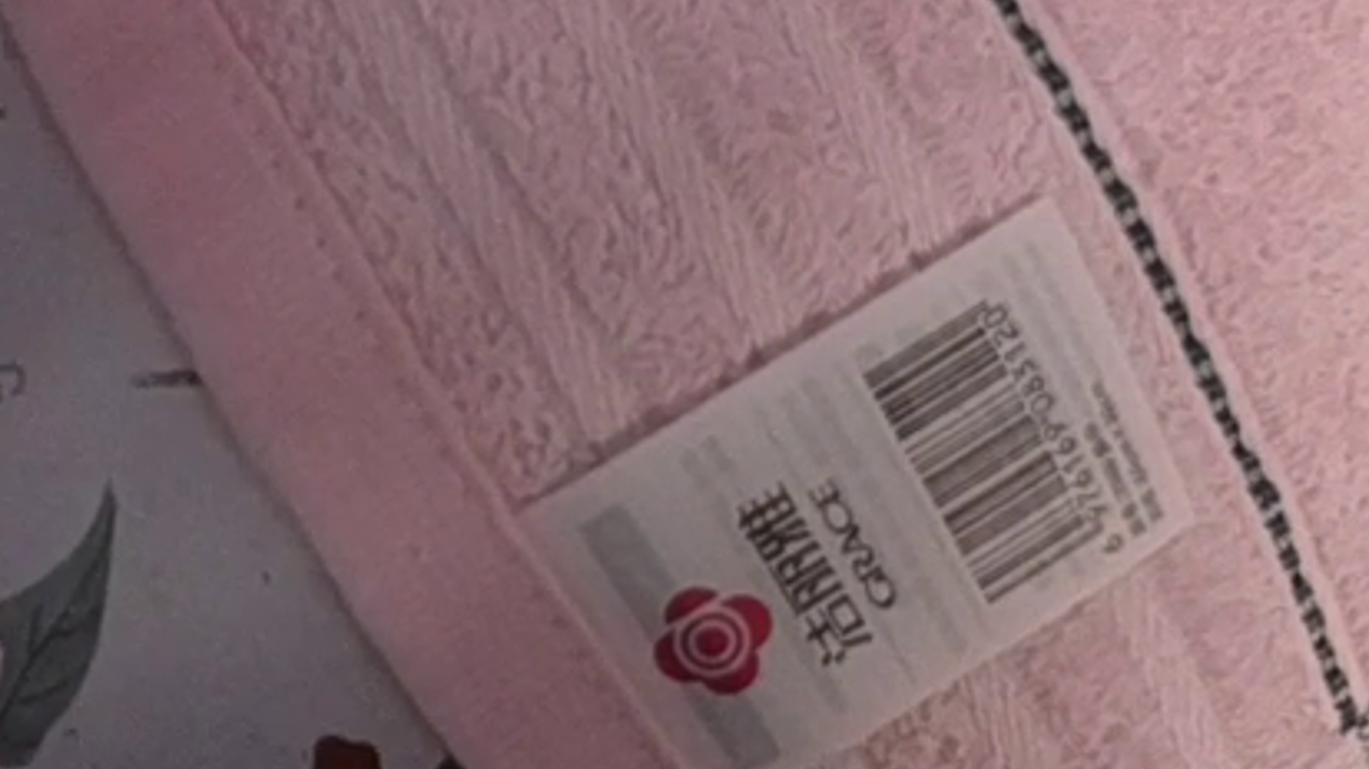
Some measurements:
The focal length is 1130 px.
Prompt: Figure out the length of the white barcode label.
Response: ~50 mm

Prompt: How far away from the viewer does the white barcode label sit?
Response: ~90 mm

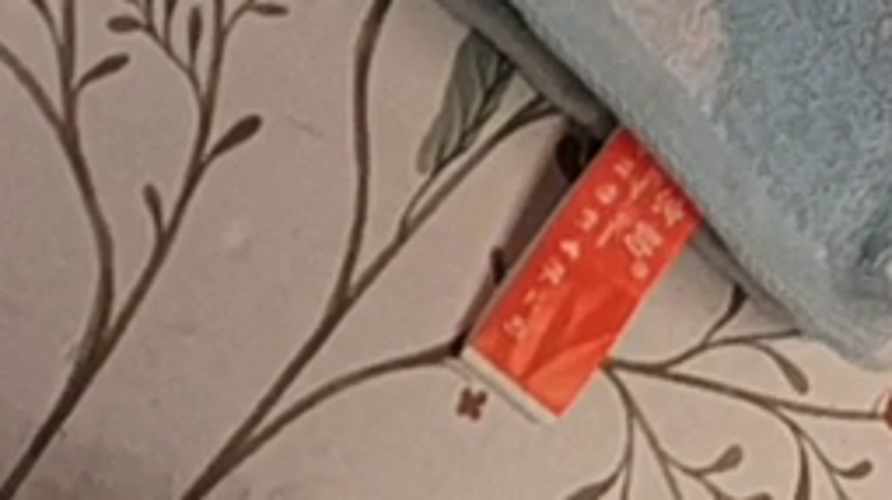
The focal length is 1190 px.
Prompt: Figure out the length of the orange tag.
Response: ~34 mm

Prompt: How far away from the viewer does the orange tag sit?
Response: ~141 mm

